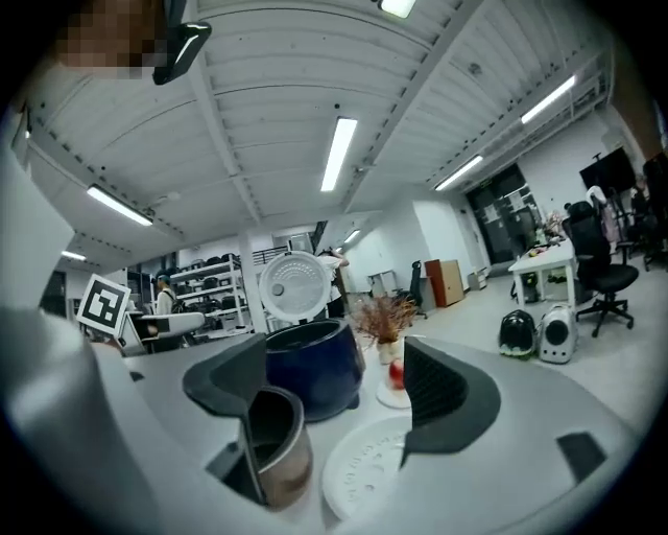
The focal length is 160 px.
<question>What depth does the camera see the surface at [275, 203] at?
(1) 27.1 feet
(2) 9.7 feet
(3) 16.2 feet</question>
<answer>2</answer>
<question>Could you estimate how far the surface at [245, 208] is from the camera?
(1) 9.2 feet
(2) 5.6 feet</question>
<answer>1</answer>
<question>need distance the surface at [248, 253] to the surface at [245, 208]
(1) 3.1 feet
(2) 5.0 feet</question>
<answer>1</answer>
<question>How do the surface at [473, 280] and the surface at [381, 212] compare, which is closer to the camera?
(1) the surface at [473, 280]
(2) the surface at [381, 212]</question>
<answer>1</answer>
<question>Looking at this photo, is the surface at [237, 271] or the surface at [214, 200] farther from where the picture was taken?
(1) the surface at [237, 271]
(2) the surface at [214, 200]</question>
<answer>1</answer>
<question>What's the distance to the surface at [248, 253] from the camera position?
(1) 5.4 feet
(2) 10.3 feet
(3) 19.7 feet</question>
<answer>2</answer>
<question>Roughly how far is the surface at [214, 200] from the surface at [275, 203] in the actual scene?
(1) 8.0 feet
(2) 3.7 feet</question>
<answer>2</answer>
